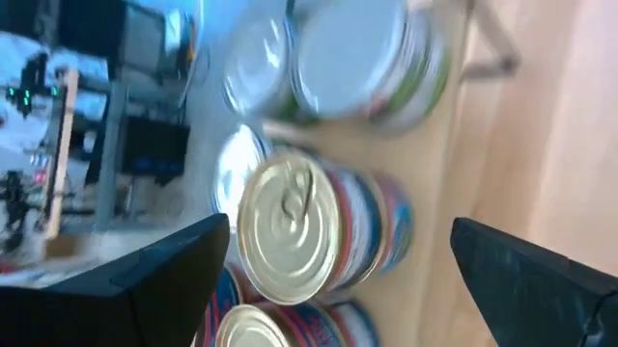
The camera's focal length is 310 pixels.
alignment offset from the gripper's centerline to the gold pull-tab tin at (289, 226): left 2 centimeters and down 3 centimeters
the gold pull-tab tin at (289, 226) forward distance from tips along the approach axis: 6 centimeters
